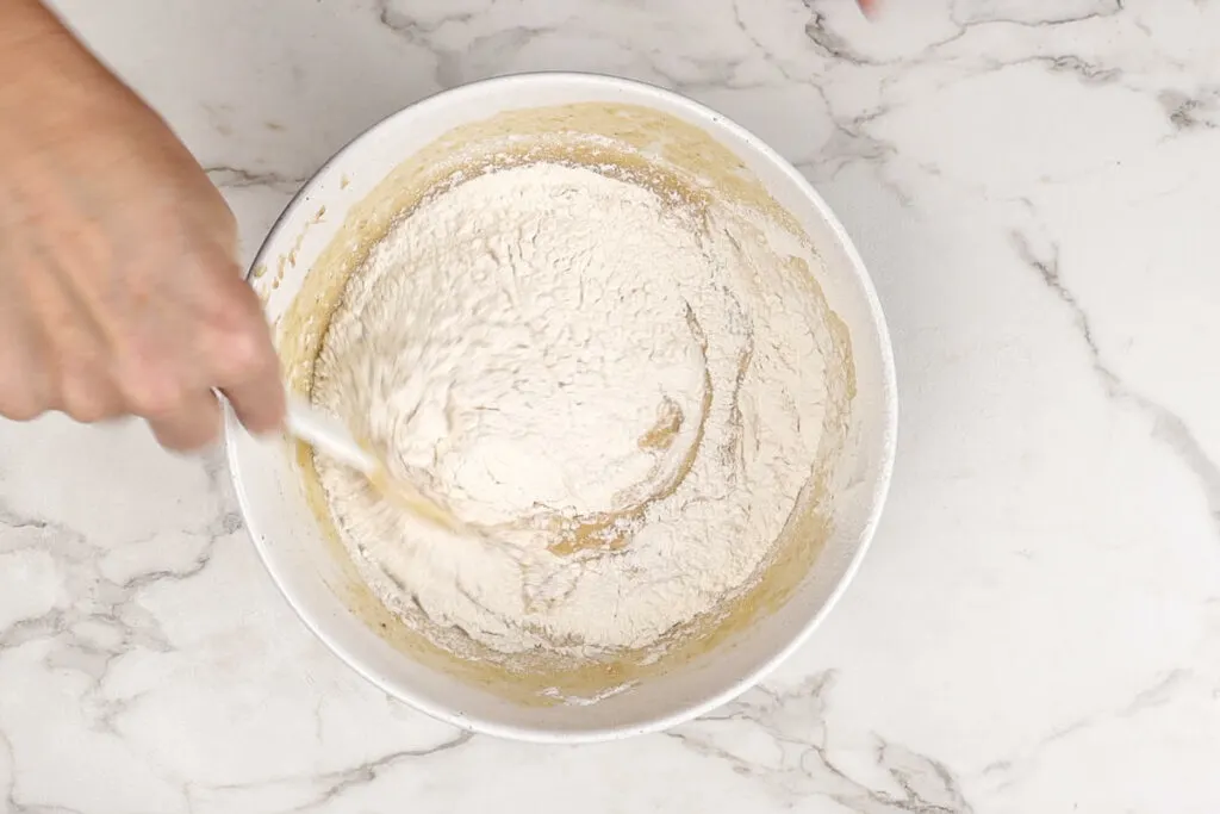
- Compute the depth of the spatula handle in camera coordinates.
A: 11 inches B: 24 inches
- B
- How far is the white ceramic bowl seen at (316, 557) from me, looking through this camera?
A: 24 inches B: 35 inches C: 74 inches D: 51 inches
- A
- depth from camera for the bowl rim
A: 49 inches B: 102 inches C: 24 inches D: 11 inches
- C
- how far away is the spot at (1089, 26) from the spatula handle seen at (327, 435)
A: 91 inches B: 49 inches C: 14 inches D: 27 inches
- C
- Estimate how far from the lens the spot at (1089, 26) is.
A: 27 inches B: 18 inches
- A
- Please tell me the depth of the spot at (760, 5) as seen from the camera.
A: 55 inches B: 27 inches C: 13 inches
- B
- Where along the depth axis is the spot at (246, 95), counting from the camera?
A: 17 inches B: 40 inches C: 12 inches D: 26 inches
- D
